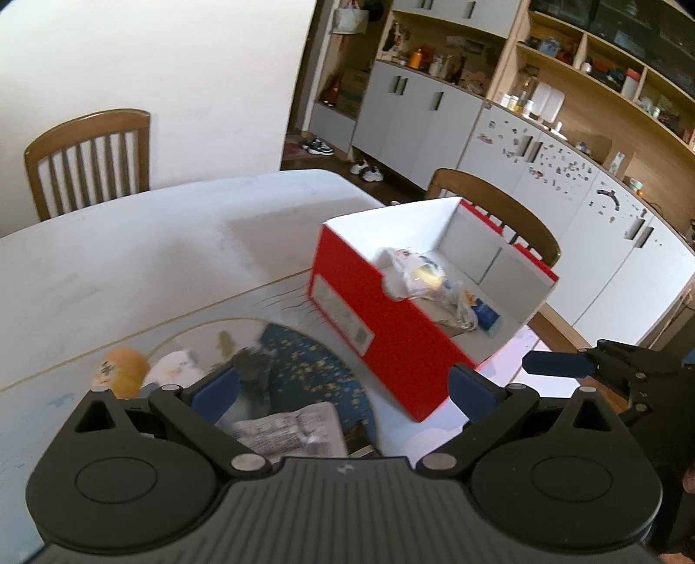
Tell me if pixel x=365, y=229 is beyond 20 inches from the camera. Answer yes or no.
no
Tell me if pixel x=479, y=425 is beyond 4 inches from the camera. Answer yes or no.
no
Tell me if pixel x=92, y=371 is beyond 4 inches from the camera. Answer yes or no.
yes
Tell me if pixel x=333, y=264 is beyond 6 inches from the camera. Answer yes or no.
yes
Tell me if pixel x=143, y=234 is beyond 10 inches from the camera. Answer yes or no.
yes
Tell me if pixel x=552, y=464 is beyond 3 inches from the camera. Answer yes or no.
no
